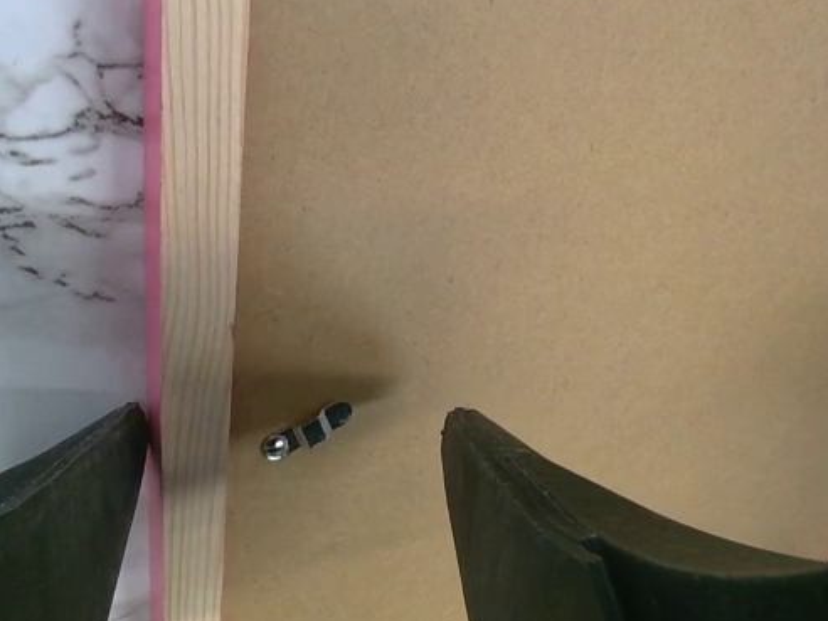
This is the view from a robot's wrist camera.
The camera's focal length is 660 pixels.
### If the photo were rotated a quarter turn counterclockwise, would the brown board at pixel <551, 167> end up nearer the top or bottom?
Top

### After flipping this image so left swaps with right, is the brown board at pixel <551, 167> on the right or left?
Left

